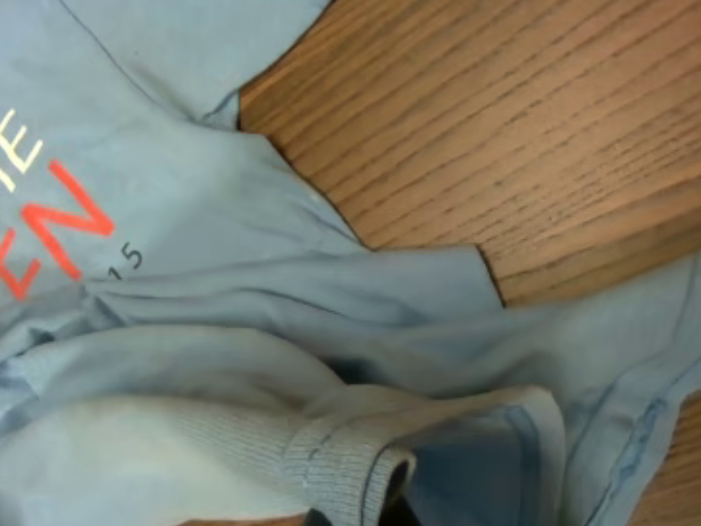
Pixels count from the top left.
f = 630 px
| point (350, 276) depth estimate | 0.291 m. |
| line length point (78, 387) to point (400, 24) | 0.227 m. |
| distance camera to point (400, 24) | 0.281 m. |
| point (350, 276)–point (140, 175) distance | 0.130 m. |
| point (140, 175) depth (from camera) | 0.335 m. |
